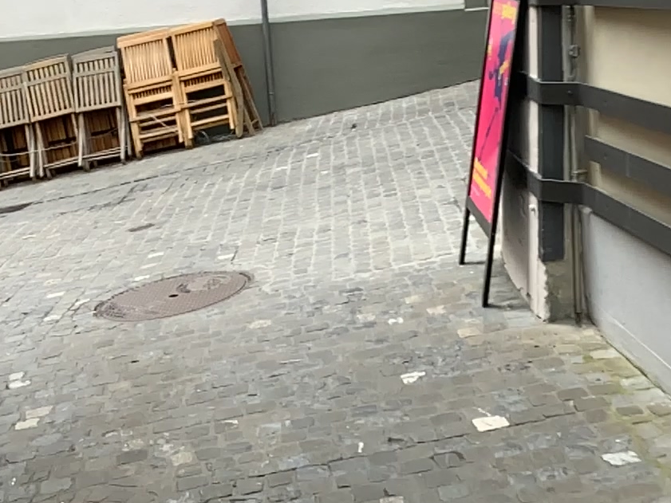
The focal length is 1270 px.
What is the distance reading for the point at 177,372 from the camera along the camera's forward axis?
4782mm

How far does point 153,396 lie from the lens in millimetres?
4560

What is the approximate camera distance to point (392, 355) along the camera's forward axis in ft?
15.1

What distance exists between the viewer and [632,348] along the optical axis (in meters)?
4.23

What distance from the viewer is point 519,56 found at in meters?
4.75

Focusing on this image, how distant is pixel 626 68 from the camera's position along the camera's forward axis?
409 cm

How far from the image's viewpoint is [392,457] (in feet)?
12.3

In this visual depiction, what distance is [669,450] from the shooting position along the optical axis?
3.54 m

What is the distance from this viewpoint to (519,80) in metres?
4.78
